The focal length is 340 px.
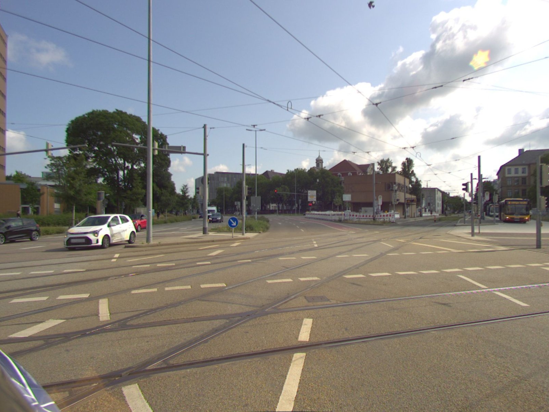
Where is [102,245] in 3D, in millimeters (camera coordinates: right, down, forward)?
(-6905, 1564, 14171)

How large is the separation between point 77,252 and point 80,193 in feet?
58.5

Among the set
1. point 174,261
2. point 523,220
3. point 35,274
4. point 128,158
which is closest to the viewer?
point 35,274

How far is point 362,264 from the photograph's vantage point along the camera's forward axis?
382 inches

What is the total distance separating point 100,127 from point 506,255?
63.3m

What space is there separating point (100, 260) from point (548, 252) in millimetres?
15834

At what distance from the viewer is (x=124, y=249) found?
574 inches

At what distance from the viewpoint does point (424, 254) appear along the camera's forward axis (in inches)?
483

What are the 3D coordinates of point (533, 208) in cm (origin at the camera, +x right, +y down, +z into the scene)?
(2963, 34, 3782)

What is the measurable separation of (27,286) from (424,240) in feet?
58.9

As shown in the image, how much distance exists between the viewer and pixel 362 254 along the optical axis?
1215 cm

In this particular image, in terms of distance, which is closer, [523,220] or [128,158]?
[523,220]

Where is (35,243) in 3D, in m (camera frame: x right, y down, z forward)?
(-13.41, 2.07, 19.92)

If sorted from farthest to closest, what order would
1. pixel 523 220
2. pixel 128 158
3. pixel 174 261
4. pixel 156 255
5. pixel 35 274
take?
pixel 128 158 → pixel 523 220 → pixel 156 255 → pixel 174 261 → pixel 35 274

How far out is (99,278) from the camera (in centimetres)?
775

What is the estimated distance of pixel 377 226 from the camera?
1498 inches

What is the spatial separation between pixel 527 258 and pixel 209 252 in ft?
36.1

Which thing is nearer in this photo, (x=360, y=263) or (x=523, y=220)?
(x=360, y=263)

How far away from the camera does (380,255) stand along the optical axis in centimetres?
1202

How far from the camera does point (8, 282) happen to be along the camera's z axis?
7431mm

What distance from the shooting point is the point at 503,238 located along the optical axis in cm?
2010

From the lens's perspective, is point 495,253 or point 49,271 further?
point 495,253

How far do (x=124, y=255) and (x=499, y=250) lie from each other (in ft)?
46.9
